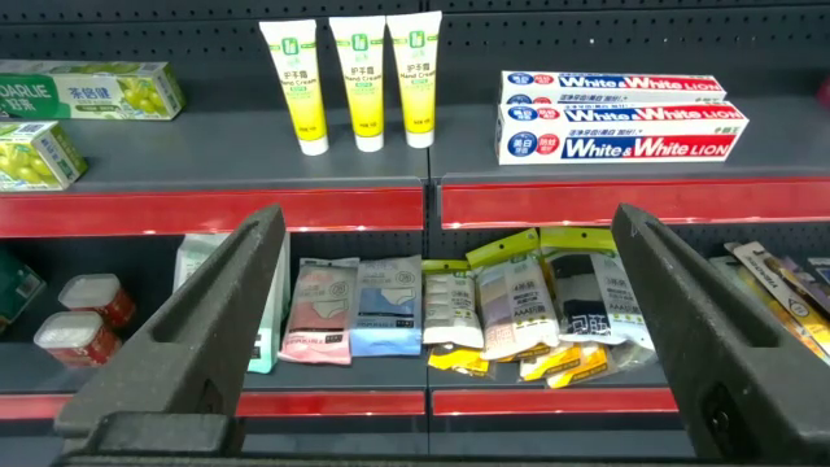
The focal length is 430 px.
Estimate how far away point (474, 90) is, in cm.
52.0
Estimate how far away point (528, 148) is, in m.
0.38
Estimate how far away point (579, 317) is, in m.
0.64
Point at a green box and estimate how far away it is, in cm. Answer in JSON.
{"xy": [49, 90], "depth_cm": 46.6}
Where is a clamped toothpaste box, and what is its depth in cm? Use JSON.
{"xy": [558, 134], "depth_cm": 37.2}
